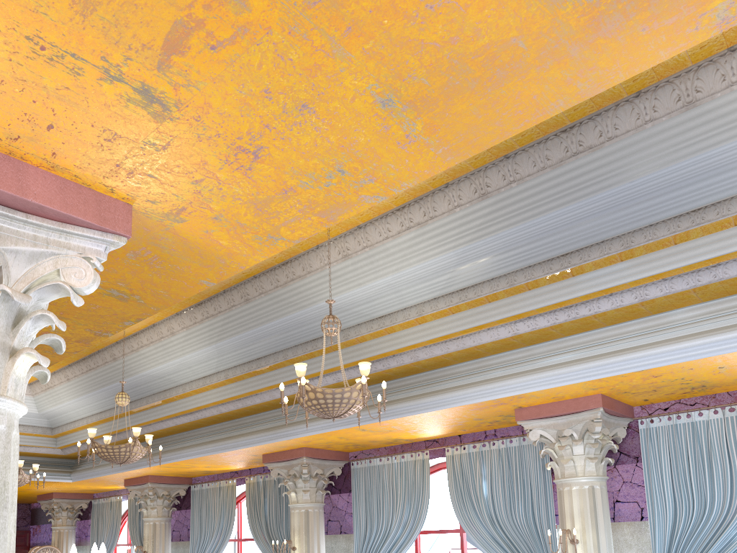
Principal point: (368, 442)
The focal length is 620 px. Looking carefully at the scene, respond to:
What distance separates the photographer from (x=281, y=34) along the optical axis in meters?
1.82

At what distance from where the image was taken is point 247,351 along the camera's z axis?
847 centimetres

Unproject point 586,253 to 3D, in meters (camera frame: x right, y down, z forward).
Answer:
(1.94, -1.68, 5.48)

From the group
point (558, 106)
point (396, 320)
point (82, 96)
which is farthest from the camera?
point (396, 320)

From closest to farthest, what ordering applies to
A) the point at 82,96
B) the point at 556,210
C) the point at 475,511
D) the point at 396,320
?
1. the point at 82,96
2. the point at 556,210
3. the point at 396,320
4. the point at 475,511

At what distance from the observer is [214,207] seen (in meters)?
2.74

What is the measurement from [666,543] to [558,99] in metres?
6.12

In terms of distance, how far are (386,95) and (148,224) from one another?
134cm

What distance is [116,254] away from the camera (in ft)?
10.3

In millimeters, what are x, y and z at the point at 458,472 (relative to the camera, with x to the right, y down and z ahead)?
(1318, 447, 9066)

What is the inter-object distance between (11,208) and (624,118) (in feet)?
14.1

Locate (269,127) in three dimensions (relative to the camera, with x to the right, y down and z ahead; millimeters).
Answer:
(-357, -1135, 2225)

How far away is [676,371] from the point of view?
5921 mm

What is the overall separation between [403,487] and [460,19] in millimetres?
8113

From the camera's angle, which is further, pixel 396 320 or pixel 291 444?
pixel 291 444

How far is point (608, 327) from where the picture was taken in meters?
6.28

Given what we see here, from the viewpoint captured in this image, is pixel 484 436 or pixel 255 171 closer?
pixel 255 171

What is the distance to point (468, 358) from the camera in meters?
7.22

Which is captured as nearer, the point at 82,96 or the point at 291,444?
the point at 82,96

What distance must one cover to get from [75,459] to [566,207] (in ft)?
40.7

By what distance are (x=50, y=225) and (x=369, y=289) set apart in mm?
4522

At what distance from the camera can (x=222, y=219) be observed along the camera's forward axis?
285 cm

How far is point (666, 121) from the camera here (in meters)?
4.52
